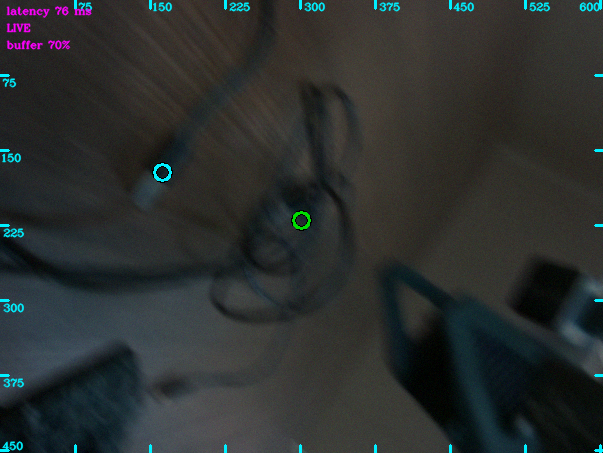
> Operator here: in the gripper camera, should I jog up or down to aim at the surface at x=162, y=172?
up
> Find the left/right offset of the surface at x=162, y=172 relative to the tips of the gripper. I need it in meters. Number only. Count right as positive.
-0.072
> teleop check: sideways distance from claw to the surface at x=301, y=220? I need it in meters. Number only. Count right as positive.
-0.027
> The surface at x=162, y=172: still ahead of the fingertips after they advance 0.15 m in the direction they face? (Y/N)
N
